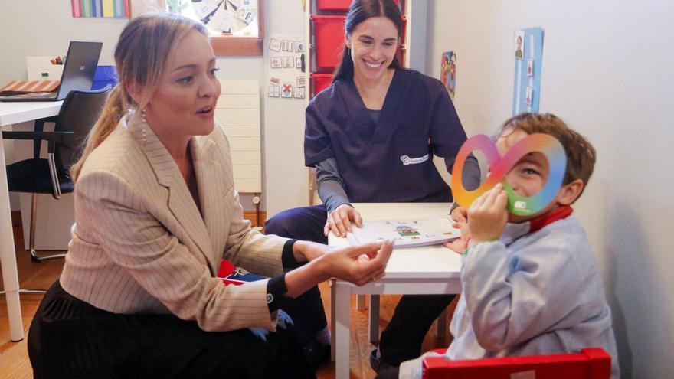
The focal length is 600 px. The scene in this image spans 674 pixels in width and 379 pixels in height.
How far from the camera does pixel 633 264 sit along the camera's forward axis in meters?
1.16

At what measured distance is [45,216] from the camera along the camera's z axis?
310cm

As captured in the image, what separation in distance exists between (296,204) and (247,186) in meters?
0.31

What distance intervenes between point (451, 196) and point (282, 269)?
714mm

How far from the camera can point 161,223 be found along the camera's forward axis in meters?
1.21

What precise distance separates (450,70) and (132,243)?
6.02ft

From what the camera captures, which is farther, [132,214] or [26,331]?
[26,331]

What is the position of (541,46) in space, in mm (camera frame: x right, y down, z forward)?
(539, -378, 1587)

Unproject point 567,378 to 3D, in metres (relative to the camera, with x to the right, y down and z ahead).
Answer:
(0.33, 0.27, 0.87)

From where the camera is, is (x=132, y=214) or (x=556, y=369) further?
(x=132, y=214)

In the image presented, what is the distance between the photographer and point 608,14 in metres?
1.22

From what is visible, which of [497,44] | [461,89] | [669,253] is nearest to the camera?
[669,253]

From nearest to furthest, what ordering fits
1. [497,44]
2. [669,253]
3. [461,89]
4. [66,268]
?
[669,253] < [66,268] < [497,44] < [461,89]

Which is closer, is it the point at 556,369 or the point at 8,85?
the point at 556,369

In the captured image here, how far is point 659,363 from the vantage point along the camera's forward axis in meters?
1.08

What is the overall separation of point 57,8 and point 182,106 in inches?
102

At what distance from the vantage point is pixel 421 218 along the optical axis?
159 cm

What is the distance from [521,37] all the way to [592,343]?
105 cm

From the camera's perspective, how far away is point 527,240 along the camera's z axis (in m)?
1.00

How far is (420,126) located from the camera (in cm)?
191

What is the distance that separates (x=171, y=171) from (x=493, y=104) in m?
1.20

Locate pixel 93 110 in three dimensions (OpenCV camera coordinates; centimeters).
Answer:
(-110, -36, 271)

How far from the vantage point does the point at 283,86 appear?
3355mm
